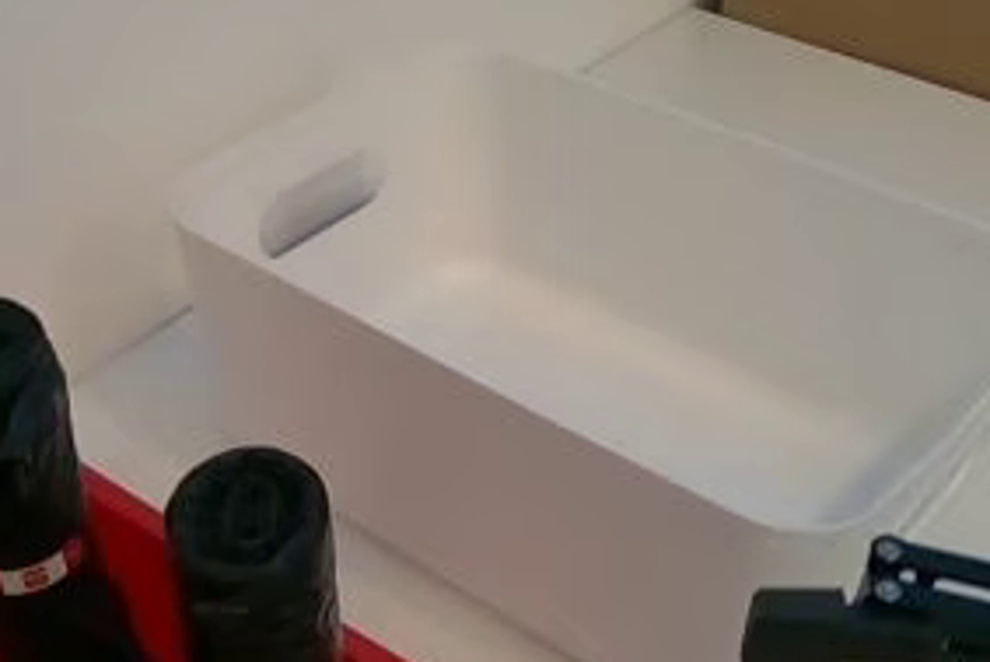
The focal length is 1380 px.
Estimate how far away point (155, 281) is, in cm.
64.1
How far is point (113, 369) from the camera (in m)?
0.635
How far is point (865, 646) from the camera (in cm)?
26.6
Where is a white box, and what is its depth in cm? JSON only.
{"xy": [617, 359], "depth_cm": 64.4}
